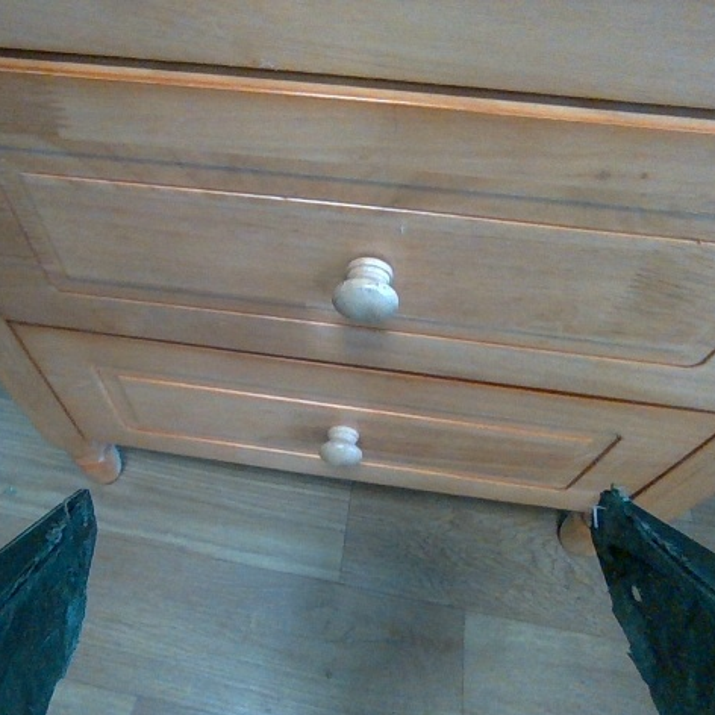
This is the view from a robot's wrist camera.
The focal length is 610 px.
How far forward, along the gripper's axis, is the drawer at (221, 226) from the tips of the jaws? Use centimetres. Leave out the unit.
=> 15.1
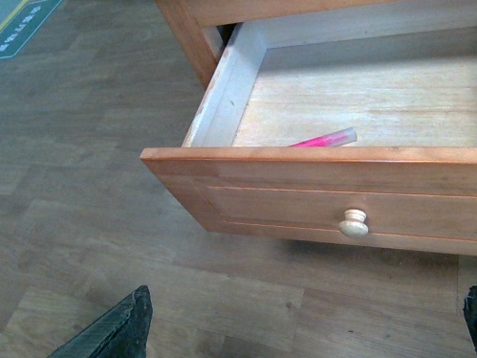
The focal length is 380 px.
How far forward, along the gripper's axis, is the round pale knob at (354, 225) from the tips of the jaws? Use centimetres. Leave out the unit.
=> 19.2
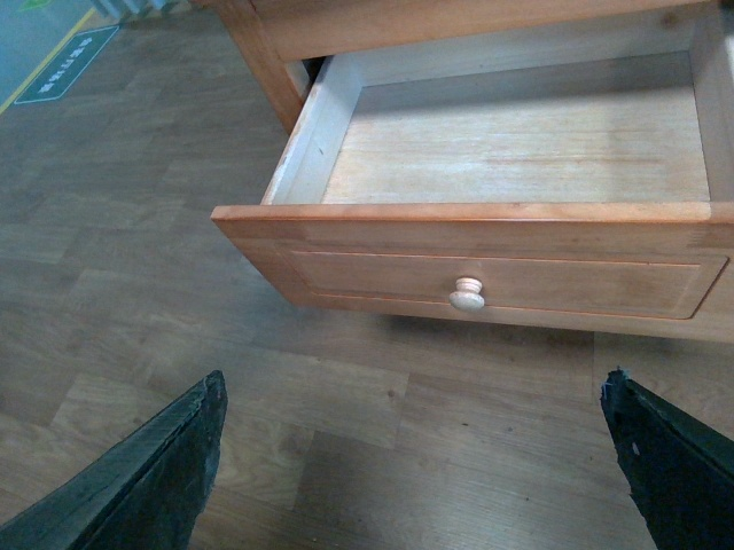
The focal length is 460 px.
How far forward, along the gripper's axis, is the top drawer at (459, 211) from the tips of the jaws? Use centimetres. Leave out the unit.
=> 17.5
